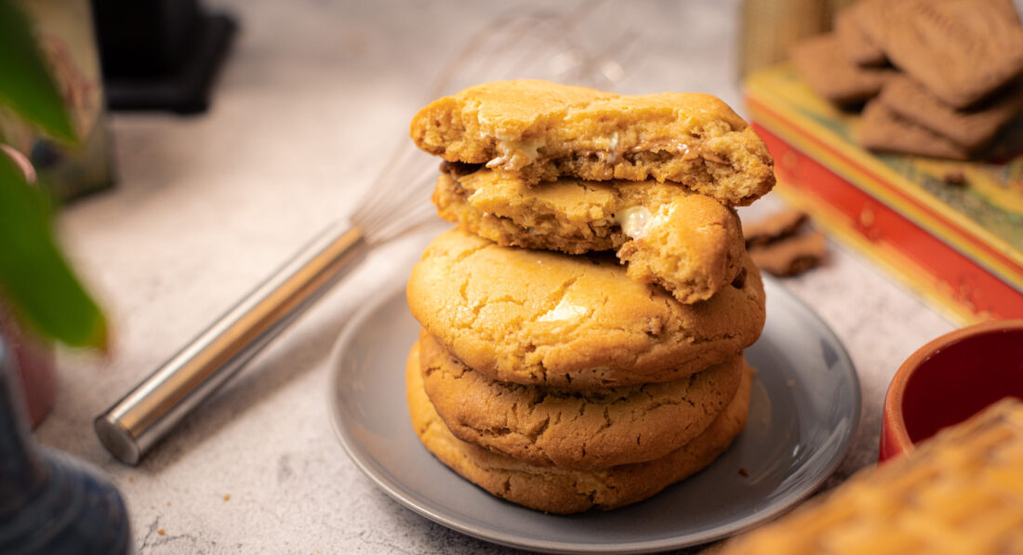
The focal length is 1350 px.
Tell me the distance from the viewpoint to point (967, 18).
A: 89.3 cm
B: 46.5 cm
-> B: 46.5 cm
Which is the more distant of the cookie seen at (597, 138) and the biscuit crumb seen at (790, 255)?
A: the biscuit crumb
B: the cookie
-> A: the biscuit crumb
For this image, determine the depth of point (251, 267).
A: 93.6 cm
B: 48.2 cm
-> B: 48.2 cm
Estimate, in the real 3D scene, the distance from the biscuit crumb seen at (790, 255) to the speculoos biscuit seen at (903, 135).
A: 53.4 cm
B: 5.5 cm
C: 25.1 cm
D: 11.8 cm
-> B: 5.5 cm
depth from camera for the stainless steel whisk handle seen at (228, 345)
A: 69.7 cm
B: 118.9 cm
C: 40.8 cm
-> C: 40.8 cm
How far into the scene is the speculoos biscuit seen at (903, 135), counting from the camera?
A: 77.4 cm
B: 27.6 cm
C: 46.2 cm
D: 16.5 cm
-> C: 46.2 cm
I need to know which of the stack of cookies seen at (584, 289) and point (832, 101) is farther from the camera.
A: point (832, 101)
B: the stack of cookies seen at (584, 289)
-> A: point (832, 101)
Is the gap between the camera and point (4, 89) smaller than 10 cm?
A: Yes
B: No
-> B: No
